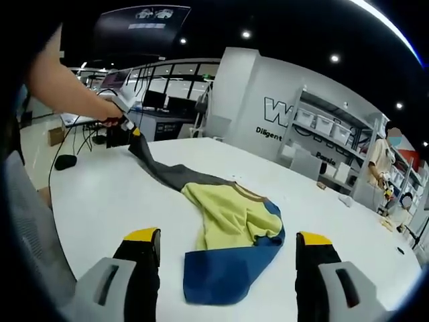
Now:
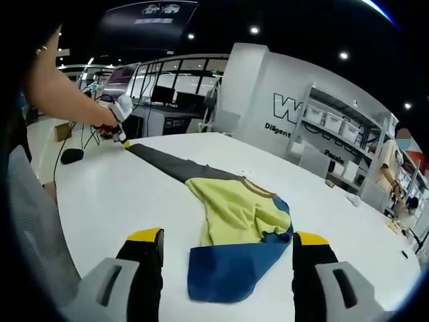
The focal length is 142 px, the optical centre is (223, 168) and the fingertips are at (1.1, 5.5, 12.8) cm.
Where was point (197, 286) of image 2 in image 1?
[193, 289]
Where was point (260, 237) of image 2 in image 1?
[252, 241]
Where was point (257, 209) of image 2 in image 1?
[248, 214]
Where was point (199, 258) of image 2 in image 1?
[194, 262]
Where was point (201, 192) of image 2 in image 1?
[195, 198]
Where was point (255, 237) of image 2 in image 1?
[248, 241]
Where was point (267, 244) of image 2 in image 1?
[259, 247]
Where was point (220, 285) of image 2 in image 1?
[215, 288]
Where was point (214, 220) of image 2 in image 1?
[209, 225]
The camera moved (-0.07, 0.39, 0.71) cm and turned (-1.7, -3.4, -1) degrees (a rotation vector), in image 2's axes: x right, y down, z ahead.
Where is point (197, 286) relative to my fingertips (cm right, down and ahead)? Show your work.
Match in image 1: (193, 289)
Lens distortion: too large to triangulate
Estimated depth ≈ 14.1 cm
Right of the camera ≈ -3.5 cm
Down from the camera ≈ 16.1 cm
Offset = (right, down, depth) - fingertips = (-3.5, 16.1, 14.1) - (1.1, 5.5, 12.8) = (-4.6, 10.6, 1.3) cm
Between the fingers? no
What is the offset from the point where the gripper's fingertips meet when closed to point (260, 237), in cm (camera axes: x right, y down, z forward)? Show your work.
Match in image 1: (252, 241)
Lens distortion: too large to triangulate
Estimated depth ≈ 25.3 cm
Right of the camera ≈ 7.5 cm
Down from the camera ≈ 13.9 cm
Offset = (right, down, depth) - fingertips = (7.5, 13.9, 25.3) - (1.1, 5.5, 12.8) = (6.4, 8.4, 12.5) cm
Between the fingers? no
